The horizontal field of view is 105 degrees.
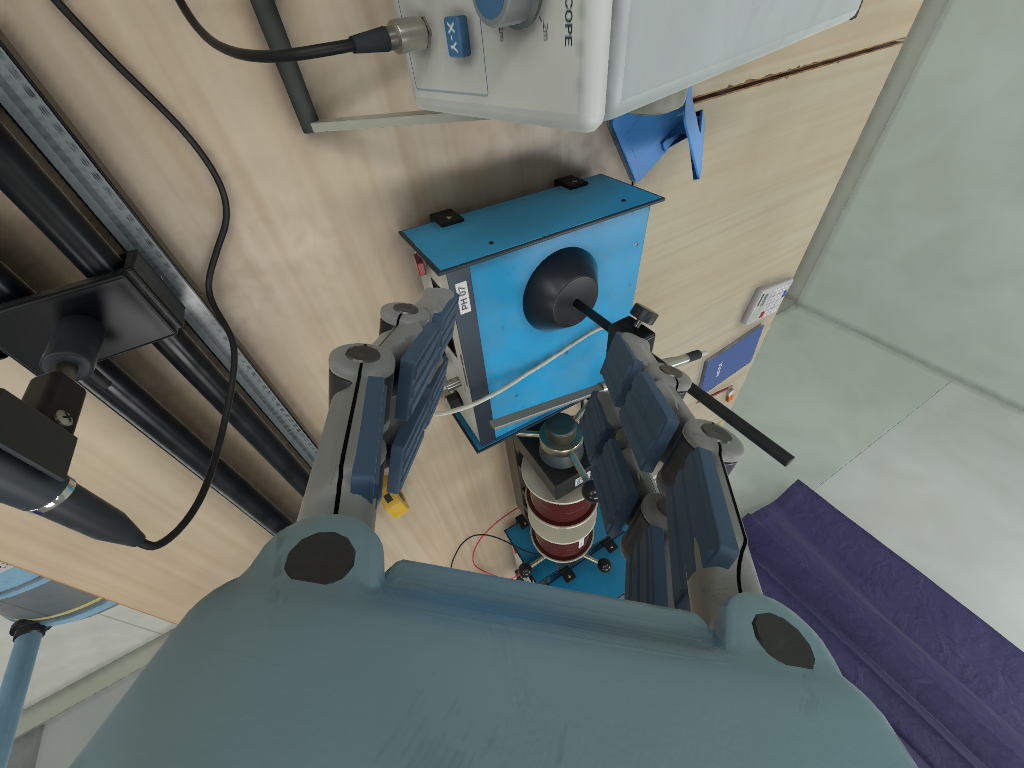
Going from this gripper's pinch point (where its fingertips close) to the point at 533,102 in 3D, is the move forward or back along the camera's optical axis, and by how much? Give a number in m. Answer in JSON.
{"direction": "forward", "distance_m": 0.048}

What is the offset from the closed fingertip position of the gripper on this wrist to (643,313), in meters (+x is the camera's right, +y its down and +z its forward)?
(0.114, -0.064, 0.204)

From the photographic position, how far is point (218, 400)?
0.38m

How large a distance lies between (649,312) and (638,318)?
11mm

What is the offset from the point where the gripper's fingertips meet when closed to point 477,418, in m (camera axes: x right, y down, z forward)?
(-0.050, 0.044, 0.363)

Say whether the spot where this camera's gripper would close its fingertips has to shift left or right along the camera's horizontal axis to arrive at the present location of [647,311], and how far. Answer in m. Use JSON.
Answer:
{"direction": "right", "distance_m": 0.117}

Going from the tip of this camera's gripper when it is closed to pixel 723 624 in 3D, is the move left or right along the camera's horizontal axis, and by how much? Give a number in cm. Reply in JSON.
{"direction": "right", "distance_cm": 2.5}

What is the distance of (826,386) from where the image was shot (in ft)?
8.17

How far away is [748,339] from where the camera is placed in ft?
3.53

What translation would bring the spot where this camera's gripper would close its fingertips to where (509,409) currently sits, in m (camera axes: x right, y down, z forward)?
(-0.008, 0.034, 0.391)

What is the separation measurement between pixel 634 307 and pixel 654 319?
2.1cm

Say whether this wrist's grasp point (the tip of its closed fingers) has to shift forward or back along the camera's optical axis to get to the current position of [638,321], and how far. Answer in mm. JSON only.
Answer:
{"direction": "forward", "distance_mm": 216}

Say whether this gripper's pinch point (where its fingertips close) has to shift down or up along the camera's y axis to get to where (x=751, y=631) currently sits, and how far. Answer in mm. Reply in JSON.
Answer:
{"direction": "down", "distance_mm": 33}

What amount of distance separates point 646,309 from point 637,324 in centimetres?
1.8

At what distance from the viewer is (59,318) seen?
0.28 metres

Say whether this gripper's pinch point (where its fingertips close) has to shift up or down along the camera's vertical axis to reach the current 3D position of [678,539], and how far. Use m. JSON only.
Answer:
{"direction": "down", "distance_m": 0.033}

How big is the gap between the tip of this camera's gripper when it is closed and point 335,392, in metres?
0.07

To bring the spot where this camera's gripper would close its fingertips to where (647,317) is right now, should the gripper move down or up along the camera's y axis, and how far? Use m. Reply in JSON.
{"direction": "up", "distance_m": 0.061}

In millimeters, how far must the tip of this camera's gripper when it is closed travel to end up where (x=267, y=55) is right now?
215

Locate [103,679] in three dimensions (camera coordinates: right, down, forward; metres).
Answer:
(-1.797, 1.300, 1.722)
